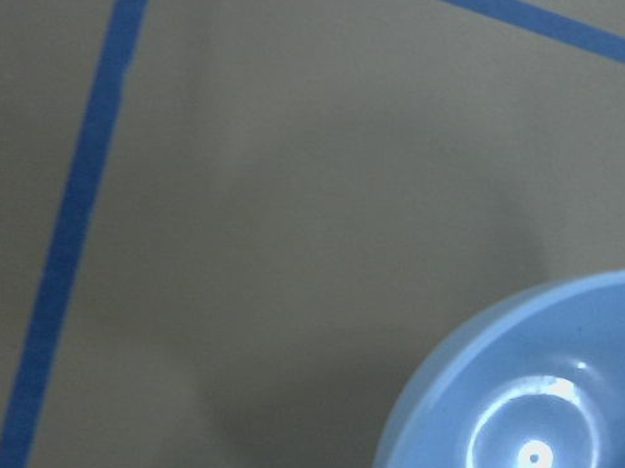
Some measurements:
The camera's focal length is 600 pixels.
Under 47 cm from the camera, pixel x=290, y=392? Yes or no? Yes
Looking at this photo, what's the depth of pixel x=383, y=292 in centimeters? Approximately 22.2 cm
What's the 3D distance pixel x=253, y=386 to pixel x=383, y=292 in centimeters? Approximately 5.8 cm
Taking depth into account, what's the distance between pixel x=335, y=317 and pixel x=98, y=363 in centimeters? Approximately 8.3 cm
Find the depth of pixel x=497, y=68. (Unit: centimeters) Approximately 22.6 cm
